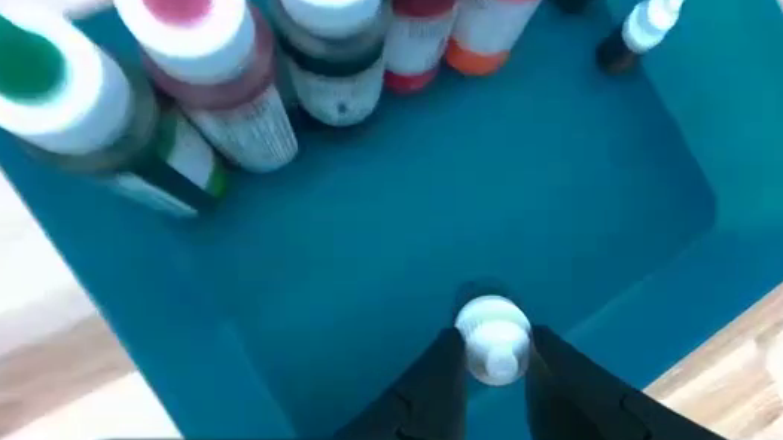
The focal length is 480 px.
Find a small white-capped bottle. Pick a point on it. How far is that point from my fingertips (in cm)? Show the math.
Where the fingertips would meet: at (500, 351), depth ≈ 11.0 cm
Small white-capped bottle: at (493, 339), depth ≈ 9.9 cm
Ahead = object depth − fingertip depth = 9.9 − 11.0 = -1.1 cm
Right of the fingertips ≈ -0.2 cm
Down from the fingertips ≈ -0.4 cm
Total distance = √(ahead² + right² + down²) = √((-1.1)² + (-0.2)² + (-0.4)²) = 1.2 cm
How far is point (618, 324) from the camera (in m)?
0.224
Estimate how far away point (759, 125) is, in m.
0.210
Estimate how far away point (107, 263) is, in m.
0.147
